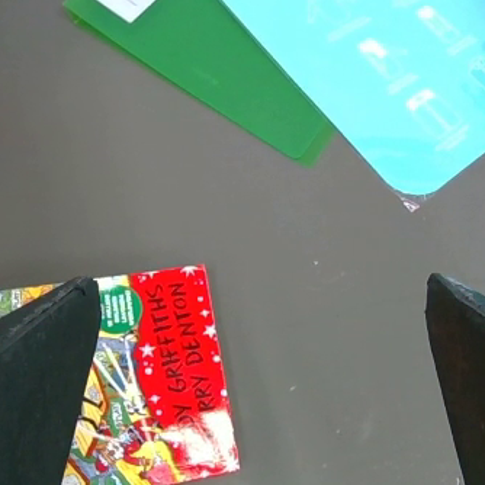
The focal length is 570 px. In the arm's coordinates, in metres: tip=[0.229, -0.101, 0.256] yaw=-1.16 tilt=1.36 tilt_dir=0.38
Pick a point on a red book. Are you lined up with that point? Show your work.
Red book: pixel (154, 429)
Spot straight below the gripper: (204, 417)
Gap right in the image ≈ -0.028 m
Gap up in the image ≈ -0.007 m
Image right, in the arm's axes = (cos(yaw), sin(yaw)) = (cos(-1.16), sin(-1.16)) = (0.399, -0.917)
Image up, in the arm's axes = (-sin(yaw), cos(yaw)) = (0.917, 0.399)
Move = gap right × image right + gap up × image up = -0.028 × (0.399, -0.917) + (-0.007) × (0.917, 0.399) = (-0.018, 0.023) m
Target = tip + move = (0.229, -0.101) + (-0.018, 0.023) = (0.211, -0.078) m
Length of the move = √((-0.018)² + 0.023²) = 0.029 m
Lined up (within 0.02 m)? 0.029 ≥ 0.02, so no
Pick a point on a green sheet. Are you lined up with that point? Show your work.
Green sheet: pixel (186, 37)
Spot straight below the gripper: (204, 417)
Gap right in the image ≈ -0.031 m
Gap up in the image ≈ 0.312 m
Image right, in the arm's axes = (cos(yaw), sin(yaw)) = (cos(-1.16), sin(-1.16)) = (0.399, -0.917)
Image up, in the arm's axes = (-sin(yaw), cos(yaw)) = (0.917, 0.399)
Move = gap right × image right + gap up × image up = -0.031 × (0.399, -0.917) + 0.312 × (0.917, 0.399) = (0.274, 0.153) m
Target = tip + move = (0.229, -0.101) + (0.274, 0.153) = (0.503, 0.052) m
Length of the move = √(0.274² + 0.153²) = 0.314 m
Lined up (within 0.02 m)? 0.314 ≥ 0.02, so no
